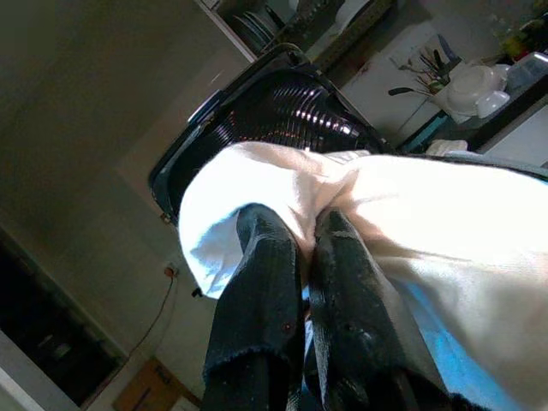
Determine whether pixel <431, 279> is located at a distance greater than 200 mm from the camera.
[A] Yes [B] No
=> B
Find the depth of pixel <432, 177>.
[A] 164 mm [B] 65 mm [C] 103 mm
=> C
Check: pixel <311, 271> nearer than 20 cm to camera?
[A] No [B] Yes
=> B
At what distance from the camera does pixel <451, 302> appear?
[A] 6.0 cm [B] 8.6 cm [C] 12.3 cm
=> B
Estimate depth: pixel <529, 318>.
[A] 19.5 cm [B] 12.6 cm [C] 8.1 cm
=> C
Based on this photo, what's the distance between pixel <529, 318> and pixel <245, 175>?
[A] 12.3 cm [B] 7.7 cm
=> B
